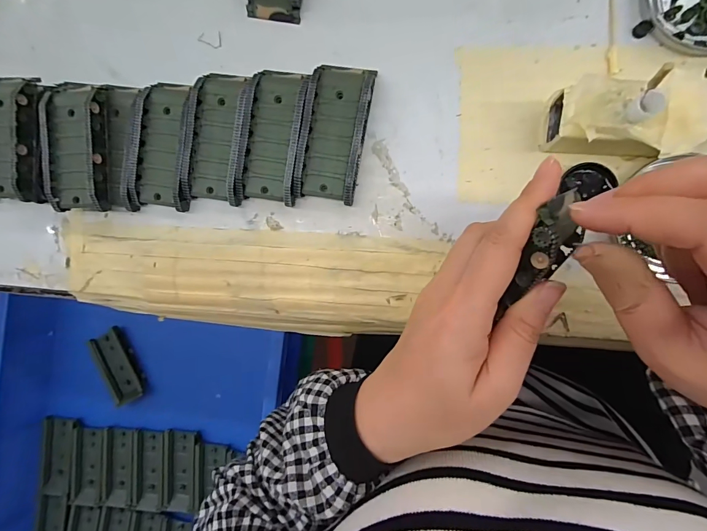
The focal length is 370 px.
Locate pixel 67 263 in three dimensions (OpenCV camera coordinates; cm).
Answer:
(-24.4, -0.2, 31.2)

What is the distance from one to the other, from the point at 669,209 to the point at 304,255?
20.6 cm

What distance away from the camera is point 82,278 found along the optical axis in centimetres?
30.9

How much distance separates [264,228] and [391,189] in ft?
0.33

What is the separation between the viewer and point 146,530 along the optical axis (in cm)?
47.6

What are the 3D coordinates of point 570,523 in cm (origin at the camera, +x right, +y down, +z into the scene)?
(10.1, 12.0, 17.0)

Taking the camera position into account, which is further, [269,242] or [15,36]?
[15,36]

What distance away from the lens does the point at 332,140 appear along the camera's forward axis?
0.26 metres

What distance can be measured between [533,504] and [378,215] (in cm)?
19.2

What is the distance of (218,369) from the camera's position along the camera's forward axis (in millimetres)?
582

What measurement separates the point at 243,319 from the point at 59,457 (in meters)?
0.43

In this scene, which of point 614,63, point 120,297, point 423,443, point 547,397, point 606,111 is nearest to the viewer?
point 423,443

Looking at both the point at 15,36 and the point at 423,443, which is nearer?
the point at 423,443

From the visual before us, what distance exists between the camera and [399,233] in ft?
0.88

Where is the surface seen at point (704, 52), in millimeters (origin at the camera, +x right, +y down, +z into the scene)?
(223, -135, 232)

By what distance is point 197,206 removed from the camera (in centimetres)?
29.3

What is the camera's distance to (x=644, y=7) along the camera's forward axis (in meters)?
0.24

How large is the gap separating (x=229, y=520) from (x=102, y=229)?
9.77 inches

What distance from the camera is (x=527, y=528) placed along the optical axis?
0.17 meters

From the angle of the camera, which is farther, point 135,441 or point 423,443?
point 135,441

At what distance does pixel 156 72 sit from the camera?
300mm

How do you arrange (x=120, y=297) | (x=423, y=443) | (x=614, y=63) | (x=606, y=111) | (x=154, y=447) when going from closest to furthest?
(x=423, y=443) → (x=606, y=111) → (x=614, y=63) → (x=120, y=297) → (x=154, y=447)

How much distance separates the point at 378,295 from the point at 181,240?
164 millimetres
